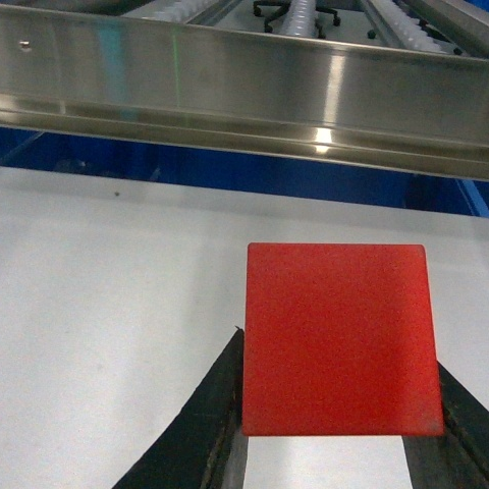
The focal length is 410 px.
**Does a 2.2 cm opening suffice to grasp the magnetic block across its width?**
no

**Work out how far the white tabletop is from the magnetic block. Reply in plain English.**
That's roughly 31.8 cm.

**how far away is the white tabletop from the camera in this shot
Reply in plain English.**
The white tabletop sits about 33.9 cm away.

